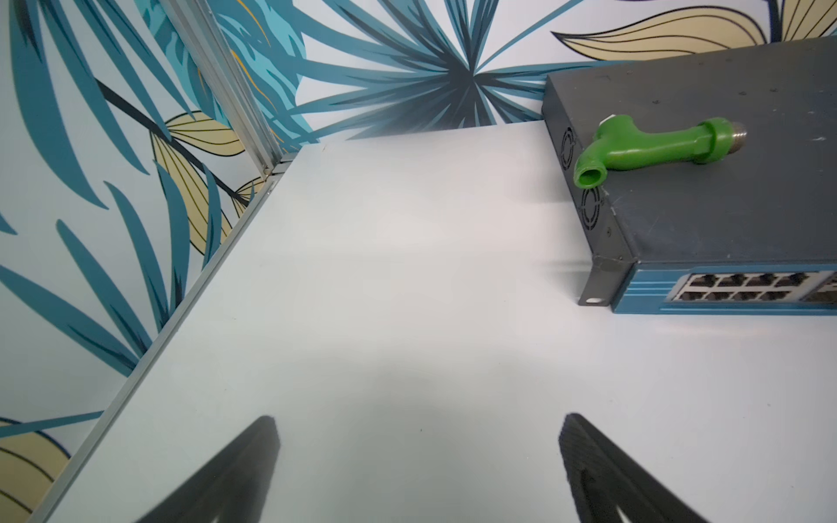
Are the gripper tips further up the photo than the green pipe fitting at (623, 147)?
No.
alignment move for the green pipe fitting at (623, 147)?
Correction is 14.5 cm right and 6.1 cm up.
